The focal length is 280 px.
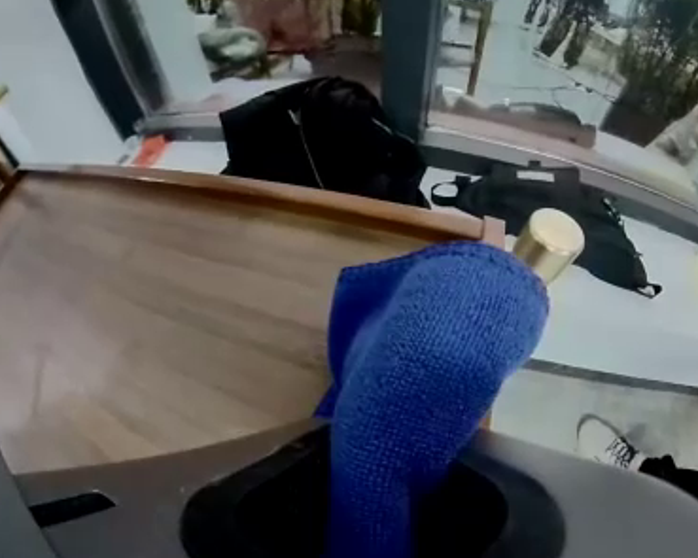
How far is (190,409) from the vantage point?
117 mm

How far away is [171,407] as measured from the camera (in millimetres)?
119

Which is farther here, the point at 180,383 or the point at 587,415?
the point at 587,415

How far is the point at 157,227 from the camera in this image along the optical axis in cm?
17.8

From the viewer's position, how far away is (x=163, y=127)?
2.478 ft

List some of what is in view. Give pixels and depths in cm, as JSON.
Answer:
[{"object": "blue cloth", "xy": [424, 347], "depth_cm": 6.6}]

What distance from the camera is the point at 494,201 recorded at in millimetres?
469

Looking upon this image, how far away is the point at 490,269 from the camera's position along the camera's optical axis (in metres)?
0.072

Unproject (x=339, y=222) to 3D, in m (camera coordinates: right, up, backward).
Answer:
(-0.006, 0.034, -0.168)

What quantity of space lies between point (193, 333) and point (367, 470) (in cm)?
10.9

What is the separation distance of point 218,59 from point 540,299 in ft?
5.303

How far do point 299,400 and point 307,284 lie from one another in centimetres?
5.6

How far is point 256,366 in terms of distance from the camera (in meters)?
0.123

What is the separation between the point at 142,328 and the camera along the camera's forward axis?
142 millimetres

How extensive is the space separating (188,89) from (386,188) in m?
1.014

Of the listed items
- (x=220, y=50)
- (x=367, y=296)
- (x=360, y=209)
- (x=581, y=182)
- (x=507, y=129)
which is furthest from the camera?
(x=220, y=50)

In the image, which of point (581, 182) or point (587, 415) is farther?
point (587, 415)

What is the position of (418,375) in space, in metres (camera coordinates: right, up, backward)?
(0.017, -0.023, -0.065)
